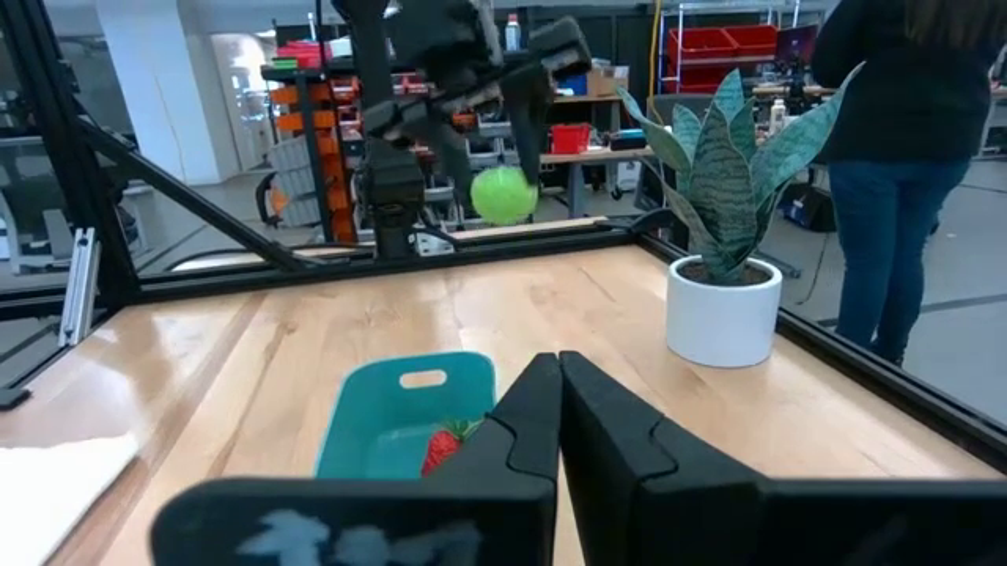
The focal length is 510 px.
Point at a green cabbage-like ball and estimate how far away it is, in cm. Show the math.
Pixel: (505, 197)
Opposite edges: (472, 195), (537, 195)
Apparent span = 537 - 472 = 65 px
Real span ≈ 4.8 cm
Distance = focal length × real span / apparent span = 510 × 4.8 / 65 = 37.7 cm
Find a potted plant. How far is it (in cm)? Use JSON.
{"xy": [735, 173], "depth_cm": 37.3}
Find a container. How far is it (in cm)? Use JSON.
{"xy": [389, 415], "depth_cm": 37.1}
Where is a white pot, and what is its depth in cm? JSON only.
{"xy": [721, 316], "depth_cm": 42.7}
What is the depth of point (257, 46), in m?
4.61
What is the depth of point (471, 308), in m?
0.59
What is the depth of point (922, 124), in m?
1.27
